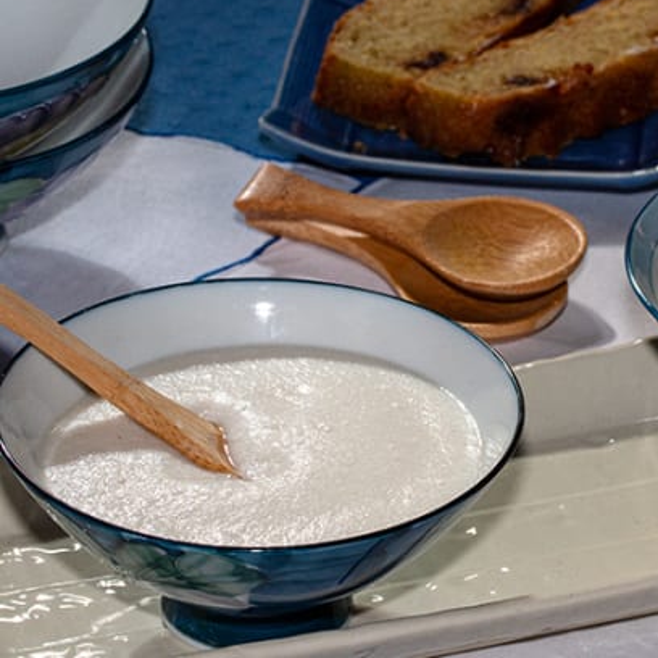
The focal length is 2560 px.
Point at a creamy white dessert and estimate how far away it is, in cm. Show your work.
Pixel: (278, 449)
Opposite edges: (45, 468), (481, 439)
Size in pixels = √((481 - 45)² + (468 - 439)²) = 437 px
True size ≈ 10.4 cm
Distance = focal length × true size / size in pixels = 2560 × 10.4 / 437 = 60.9 cm
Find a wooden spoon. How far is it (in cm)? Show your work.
Pixel: (437, 231)
Opposite edges: (241, 192), (579, 260)
Size in pixels = √((579 - 241)² + (260 - 192)²) = 345 px
True size ≈ 10.0 cm
Distance = focal length × true size / size in pixels = 2560 × 10.0 / 345 = 74.2 cm
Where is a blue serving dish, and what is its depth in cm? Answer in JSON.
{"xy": [412, 160], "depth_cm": 79.1}
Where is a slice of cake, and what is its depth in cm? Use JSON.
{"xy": [591, 65], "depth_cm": 82.3}
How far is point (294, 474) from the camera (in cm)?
60.4
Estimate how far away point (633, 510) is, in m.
0.657
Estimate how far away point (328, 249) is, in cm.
76.6
